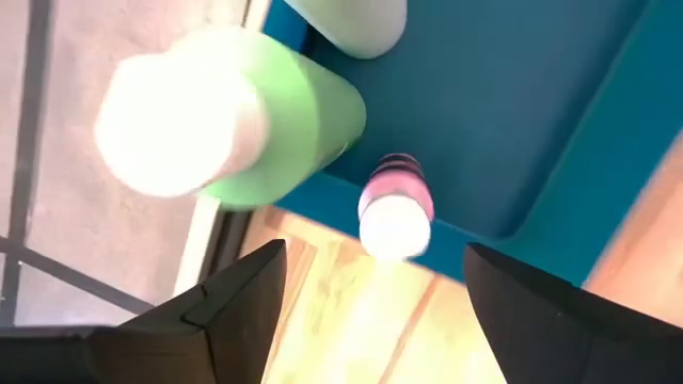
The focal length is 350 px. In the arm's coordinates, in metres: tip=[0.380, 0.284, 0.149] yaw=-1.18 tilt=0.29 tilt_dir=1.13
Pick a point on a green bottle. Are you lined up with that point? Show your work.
Green bottle: at (228, 116)
Where the gripper would land: (383, 237)
Error right in the image ≈ -0.024 m
Error up in the image ≈ 0.040 m
Image right, in the arm's axes = (cos(yaw), sin(yaw)) = (cos(-1.18), sin(-1.18)) = (0.381, -0.925)
Image up, in the arm's axes = (-sin(yaw), cos(yaw)) = (0.925, 0.381)
Move = error right · image right + error up · image up = -0.024 · (0.381, -0.925) + 0.040 · (0.925, 0.381) = (0.028, 0.037) m
Target = tip + move = (0.380, 0.284) + (0.028, 0.037) = (0.408, 0.321) m
Distance to move = √(0.028² + 0.037²) = 0.046 m
Lined up (within 0.02 m)? 0.046 ≥ 0.02, so no
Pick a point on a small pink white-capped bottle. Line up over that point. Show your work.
Small pink white-capped bottle: at (395, 204)
Where the gripper would land: (383, 237)
Error right in the image ≈ 0.004 m
Error up in the image ≈ 0.013 m
Image right, in the arm's axes = (cos(yaw), sin(yaw)) = (cos(-1.18), sin(-1.18)) = (0.381, -0.925)
Image up, in the arm's axes = (-sin(yaw), cos(yaw)) = (0.925, 0.381)
Move = error right · image right + error up · image up = 0.004 · (0.381, -0.925) + 0.013 · (0.925, 0.381) = (0.014, 0.001) m
Target = tip + move = (0.380, 0.284) + (0.014, 0.001) = (0.394, 0.285) m
Distance to move = √(0.014² + 0.001²) = 0.014 m
Already lined up (within 0.02 m)? 0.014 < 0.02, so yes
